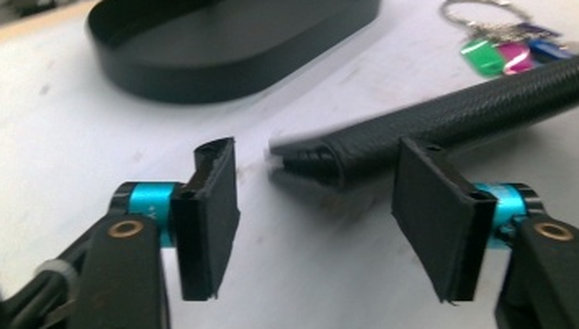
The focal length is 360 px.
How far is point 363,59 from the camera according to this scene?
29.0cm

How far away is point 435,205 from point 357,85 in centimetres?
19.1

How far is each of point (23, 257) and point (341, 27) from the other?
265 mm

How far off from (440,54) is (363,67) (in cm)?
7.5

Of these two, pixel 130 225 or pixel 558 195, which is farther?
pixel 558 195

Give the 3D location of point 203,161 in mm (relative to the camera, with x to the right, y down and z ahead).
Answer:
(-24, -1, 97)

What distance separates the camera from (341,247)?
167mm

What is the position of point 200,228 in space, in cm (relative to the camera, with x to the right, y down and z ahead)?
(-2.0, 1.4, 7.9)

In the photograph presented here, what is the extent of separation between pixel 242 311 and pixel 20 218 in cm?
11.9

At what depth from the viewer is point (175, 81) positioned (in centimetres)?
21.9

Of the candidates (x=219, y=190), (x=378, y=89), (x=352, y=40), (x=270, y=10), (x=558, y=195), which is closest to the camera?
(x=219, y=190)

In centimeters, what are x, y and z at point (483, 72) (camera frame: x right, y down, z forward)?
(15.3, -7.2, 28.0)

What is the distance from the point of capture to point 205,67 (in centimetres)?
21.5

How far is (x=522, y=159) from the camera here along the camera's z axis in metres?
0.215

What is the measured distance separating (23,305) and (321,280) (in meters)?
0.114

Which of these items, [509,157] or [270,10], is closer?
[509,157]

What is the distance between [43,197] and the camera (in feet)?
0.586

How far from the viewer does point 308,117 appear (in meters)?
0.234

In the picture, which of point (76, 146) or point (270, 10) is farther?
point (270, 10)

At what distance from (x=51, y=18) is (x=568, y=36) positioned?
19.26 inches

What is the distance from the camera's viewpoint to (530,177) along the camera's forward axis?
205 mm

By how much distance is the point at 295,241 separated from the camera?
6.62 inches

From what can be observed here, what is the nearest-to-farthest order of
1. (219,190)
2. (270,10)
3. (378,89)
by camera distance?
(219,190)
(378,89)
(270,10)
